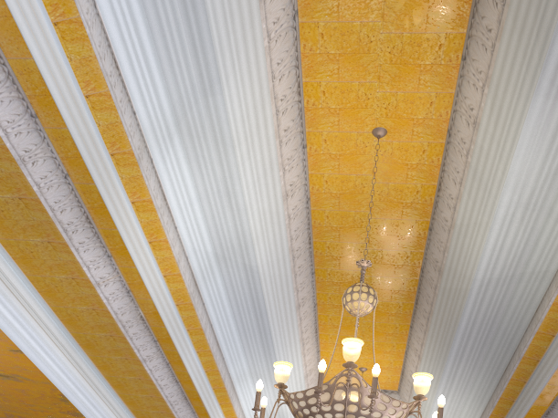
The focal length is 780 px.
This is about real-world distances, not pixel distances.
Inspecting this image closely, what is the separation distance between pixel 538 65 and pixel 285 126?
1595mm

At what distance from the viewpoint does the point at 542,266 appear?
540cm

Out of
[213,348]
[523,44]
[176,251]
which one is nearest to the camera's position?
[523,44]

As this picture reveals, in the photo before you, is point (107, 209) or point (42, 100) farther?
point (107, 209)

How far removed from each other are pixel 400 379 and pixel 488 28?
16.7 feet

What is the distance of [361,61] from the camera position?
4.97m

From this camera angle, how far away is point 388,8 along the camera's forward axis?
465cm

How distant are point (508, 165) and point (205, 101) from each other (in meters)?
1.72

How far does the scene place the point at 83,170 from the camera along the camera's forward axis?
13.9ft

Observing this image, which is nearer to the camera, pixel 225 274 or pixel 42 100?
pixel 42 100

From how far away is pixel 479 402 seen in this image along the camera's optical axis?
7.48 m

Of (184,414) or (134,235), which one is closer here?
(134,235)

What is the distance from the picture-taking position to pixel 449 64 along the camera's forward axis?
16.1ft

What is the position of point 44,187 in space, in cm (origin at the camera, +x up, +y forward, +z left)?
(12, 429, 124)

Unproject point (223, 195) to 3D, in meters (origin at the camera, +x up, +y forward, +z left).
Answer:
(0.08, 5.32, 0.36)

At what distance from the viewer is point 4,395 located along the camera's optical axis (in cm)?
560

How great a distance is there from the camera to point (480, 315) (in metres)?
6.28

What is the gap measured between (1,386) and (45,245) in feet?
4.40

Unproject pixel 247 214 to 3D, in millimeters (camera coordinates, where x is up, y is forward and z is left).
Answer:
(-36, 5469, 213)

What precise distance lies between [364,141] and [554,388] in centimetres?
232

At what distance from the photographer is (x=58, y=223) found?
179 inches

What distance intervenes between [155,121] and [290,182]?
1395 millimetres

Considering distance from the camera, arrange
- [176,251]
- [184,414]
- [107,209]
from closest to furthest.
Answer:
[107,209]
[176,251]
[184,414]
